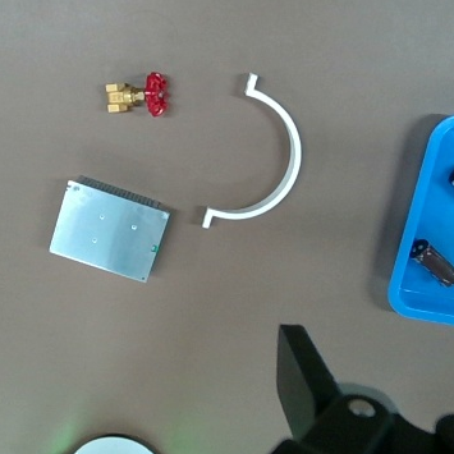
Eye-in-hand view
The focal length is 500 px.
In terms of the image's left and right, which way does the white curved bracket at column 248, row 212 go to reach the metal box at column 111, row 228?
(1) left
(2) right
(1) left
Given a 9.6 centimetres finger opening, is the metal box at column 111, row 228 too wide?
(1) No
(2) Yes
(2) Yes
